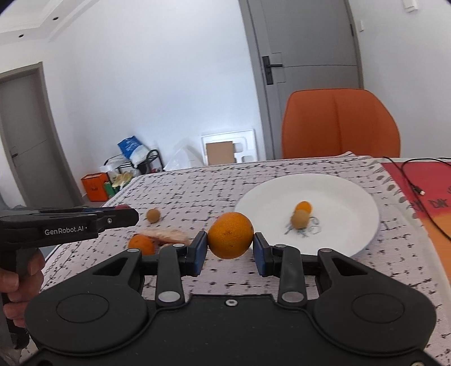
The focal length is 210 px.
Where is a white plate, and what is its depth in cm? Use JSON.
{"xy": [343, 224], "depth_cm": 26.4}
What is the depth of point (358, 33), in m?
1.061
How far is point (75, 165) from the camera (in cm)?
219.9
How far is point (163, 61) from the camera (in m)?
1.545
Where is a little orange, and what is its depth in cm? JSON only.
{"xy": [304, 205], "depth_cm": 29.5}
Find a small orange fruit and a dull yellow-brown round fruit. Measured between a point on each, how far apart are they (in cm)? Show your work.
Small orange fruit: pixel (141, 241), depth: about 27.7 cm
Dull yellow-brown round fruit: pixel (299, 219), depth: about 27.6 cm
Gap in the image plane: about 22.6 cm
Depth gap = 27.7 - 27.6 = 0.1 cm
Distance = sqrt(gap in the image plane^2 + depth gap^2) = sqrt(22.6^2 + 0.1^2) = 22.6 cm
